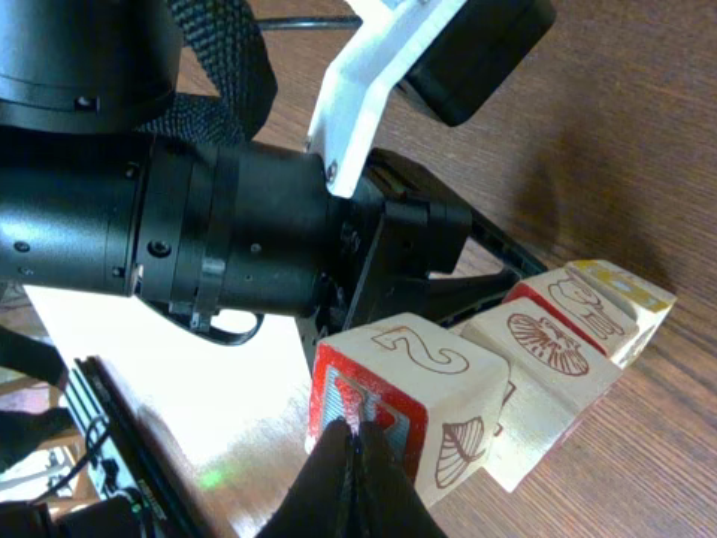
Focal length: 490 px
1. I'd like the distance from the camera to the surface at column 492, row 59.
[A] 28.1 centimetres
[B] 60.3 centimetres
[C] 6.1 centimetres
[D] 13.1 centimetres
[D]
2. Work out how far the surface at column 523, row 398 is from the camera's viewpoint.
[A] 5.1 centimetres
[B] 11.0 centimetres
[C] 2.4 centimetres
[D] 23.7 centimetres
[B]
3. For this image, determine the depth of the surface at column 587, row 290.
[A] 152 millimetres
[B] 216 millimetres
[A]
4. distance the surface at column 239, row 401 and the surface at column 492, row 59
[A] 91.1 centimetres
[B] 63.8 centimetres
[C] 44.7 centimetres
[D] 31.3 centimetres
[D]
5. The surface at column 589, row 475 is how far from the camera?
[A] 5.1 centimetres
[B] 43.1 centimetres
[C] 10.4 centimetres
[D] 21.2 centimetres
[D]
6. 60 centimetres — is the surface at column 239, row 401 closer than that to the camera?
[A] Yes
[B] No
[A]
